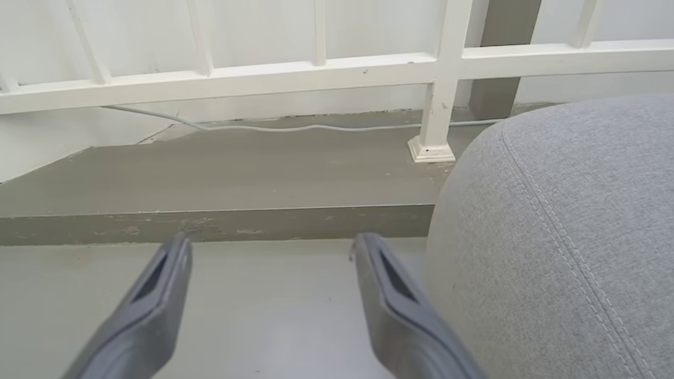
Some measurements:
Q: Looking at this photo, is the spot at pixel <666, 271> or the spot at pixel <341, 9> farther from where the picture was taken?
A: The farther one is the spot at pixel <341, 9>.
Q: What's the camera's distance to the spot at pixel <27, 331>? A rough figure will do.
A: Roughly 0.57 m from the viewpoint.
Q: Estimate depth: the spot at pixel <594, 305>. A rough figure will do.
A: Close to 0.26 m.
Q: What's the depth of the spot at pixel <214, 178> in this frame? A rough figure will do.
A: Estimated at 0.78 m.
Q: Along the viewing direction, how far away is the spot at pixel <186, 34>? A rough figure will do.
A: Depth: 0.89 m.
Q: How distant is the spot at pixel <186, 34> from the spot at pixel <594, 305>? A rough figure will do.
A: That's roughly 0.90 m.
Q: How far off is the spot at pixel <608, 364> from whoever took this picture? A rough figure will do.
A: It's 0.23 m away.
